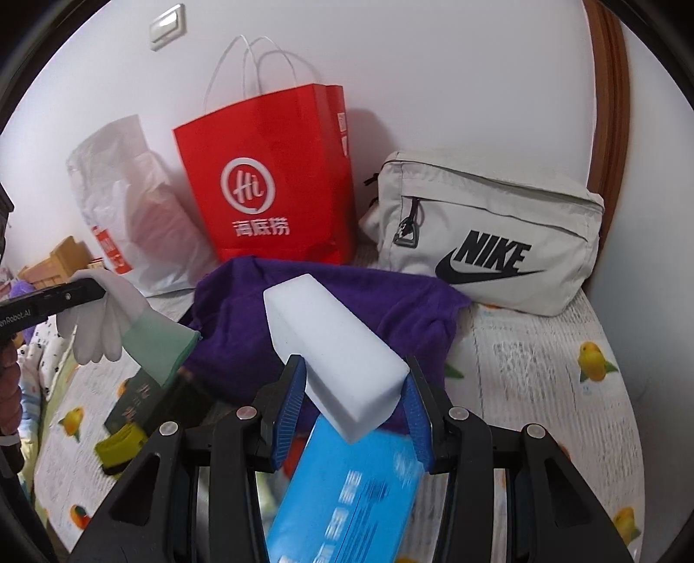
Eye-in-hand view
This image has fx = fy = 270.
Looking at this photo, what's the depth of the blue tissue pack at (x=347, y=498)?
~136 mm.
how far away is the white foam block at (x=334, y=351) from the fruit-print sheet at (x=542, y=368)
~273 mm.
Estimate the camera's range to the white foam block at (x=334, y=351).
~109 mm.
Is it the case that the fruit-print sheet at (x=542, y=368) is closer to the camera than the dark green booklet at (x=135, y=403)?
Nope.
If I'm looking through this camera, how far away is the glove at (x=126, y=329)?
~154 mm.
